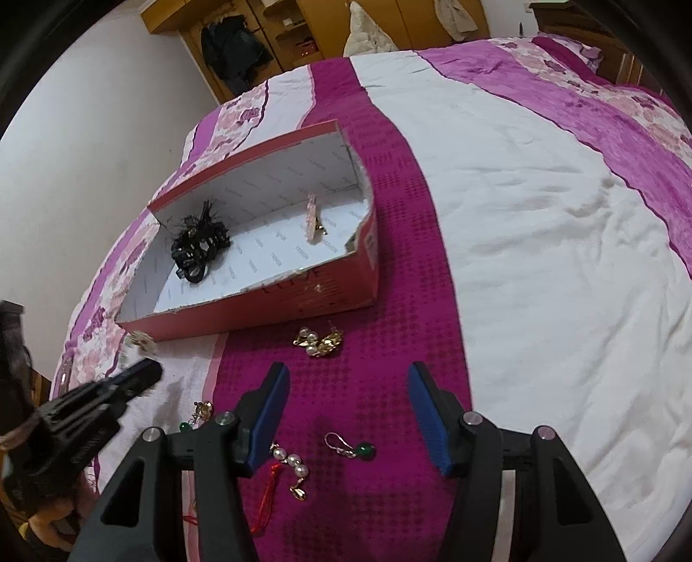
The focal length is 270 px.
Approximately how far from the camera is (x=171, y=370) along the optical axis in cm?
20.3

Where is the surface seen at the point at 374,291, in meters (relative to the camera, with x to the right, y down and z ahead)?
(0.019, -0.006, 0.177)

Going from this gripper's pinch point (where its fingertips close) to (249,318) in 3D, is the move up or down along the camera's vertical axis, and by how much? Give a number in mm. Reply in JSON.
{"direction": "up", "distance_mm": 23}

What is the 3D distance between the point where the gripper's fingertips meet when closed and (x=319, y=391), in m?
0.04

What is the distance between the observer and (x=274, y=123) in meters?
0.65

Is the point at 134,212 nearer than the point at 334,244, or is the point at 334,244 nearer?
the point at 334,244

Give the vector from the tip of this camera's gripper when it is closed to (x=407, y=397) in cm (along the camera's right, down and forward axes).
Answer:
(3.2, 1.7, 0.6)

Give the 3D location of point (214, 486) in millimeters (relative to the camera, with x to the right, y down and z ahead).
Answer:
(-32, 45, 47)

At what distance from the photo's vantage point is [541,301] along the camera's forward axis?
13.5cm

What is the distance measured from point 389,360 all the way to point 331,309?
0.06m

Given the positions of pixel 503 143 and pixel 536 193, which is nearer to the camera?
pixel 536 193

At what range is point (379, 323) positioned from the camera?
0.17 meters

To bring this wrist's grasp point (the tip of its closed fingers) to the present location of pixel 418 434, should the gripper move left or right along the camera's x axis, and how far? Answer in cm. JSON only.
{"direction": "right", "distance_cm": 3.6}

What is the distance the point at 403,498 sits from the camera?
0.10m

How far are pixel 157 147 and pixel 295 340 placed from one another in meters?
2.45

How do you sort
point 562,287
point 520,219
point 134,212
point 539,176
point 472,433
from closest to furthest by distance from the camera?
1. point 472,433
2. point 562,287
3. point 520,219
4. point 539,176
5. point 134,212

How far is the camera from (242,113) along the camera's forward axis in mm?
841

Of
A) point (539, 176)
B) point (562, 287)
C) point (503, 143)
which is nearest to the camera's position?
point (562, 287)

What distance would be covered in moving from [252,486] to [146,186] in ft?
7.38

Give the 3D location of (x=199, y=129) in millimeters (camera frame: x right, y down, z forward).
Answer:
(-692, -803, 919)

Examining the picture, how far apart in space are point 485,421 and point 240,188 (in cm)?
30.7

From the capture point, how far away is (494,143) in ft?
0.83

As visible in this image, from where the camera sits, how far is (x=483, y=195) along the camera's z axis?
0.20m

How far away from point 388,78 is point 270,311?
96.0cm

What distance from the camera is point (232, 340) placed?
20.0 centimetres

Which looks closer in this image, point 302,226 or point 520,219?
point 520,219

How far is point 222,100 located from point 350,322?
11.517 ft
